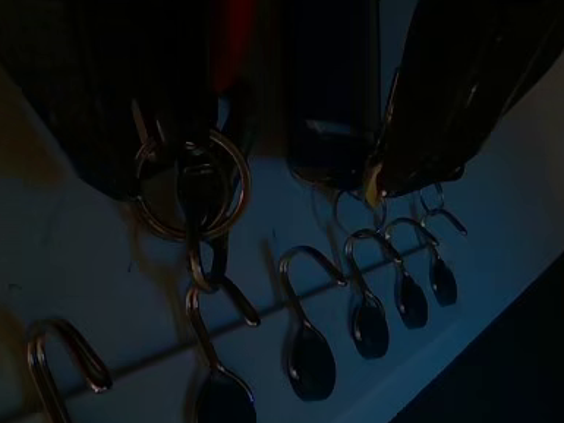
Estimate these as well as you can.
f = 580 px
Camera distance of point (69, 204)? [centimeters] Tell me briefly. About 11.2 cm from the camera.
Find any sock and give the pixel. This photo doesn't show any sock.
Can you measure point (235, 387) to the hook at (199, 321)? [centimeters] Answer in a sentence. I get 1.8 cm.
